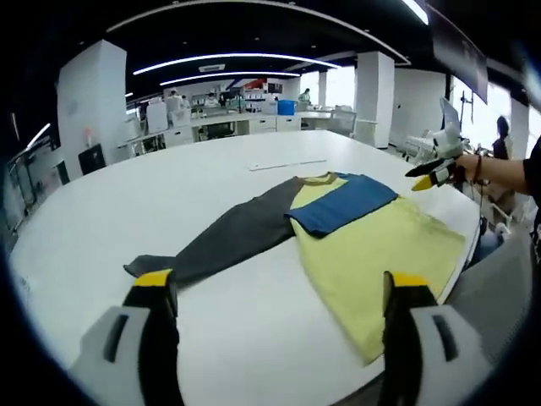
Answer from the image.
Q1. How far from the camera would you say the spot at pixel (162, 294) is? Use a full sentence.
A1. The z-distance from the camera to the spot at pixel (162, 294) is 0.07 m.

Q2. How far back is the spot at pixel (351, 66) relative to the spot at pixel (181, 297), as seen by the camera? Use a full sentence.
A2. Along the optical axis, the spot at pixel (351, 66) lies beyond the spot at pixel (181, 297) by 4.04 m.

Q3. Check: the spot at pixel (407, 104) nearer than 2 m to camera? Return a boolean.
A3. False

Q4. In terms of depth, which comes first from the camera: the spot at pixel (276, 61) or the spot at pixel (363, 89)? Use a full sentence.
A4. Of the spot at pixel (276, 61) and the spot at pixel (363, 89), the camera is closer to the spot at pixel (363, 89).

